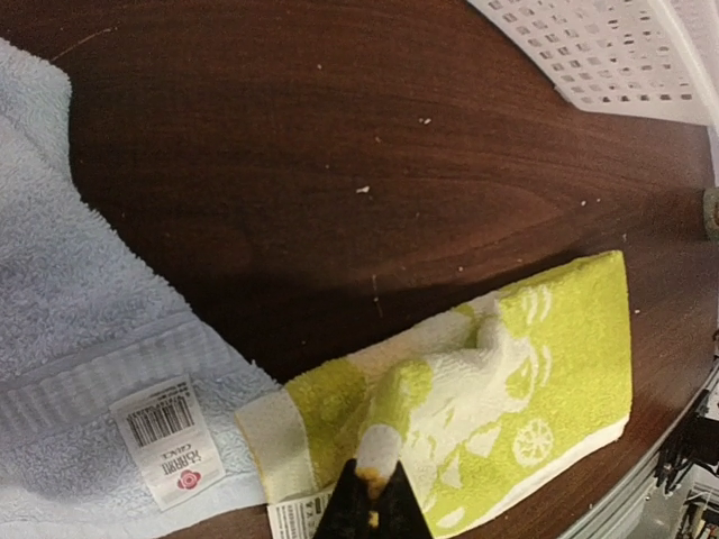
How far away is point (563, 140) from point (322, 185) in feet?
0.54

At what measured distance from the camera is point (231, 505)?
5.04 inches

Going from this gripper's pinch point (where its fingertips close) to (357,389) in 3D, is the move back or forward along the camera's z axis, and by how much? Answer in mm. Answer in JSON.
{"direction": "forward", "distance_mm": 39}

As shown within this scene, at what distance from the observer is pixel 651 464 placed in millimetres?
333

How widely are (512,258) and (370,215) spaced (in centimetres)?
8.6

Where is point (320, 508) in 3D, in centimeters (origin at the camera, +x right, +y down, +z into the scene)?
(-1.8, 8.6, 12.5)

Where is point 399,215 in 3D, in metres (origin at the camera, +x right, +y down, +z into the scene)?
(0.013, -0.028, 0.159)

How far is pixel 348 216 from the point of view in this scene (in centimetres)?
14.9

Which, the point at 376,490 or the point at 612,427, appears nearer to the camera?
the point at 376,490

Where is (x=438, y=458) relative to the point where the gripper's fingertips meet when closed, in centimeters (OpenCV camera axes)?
(3.0, 2.7, 6.2)

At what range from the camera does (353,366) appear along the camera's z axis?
13.6 cm

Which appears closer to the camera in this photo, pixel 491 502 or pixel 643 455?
pixel 491 502

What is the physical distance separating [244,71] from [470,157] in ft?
0.36

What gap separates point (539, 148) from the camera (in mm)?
198

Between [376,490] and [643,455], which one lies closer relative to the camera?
[376,490]

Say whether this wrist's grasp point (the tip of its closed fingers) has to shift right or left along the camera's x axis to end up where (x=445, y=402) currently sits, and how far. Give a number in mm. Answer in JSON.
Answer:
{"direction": "right", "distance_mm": 30}

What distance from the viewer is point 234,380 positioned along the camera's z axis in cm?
12.2

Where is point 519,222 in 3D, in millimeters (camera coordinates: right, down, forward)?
(81, -31, 192)

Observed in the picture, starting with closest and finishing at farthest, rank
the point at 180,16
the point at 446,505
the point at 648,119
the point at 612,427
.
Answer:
the point at 180,16
the point at 446,505
the point at 612,427
the point at 648,119

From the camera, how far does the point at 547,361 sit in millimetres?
189

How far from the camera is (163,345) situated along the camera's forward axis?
0.11 m

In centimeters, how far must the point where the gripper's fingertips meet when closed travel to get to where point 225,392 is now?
6.1

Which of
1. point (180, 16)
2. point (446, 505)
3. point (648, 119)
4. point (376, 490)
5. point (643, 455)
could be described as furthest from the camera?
point (643, 455)

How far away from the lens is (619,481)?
29.2 centimetres

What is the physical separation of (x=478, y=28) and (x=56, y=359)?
24.3 cm

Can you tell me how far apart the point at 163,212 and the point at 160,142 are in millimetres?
26

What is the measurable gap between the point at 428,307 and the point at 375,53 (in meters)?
0.12
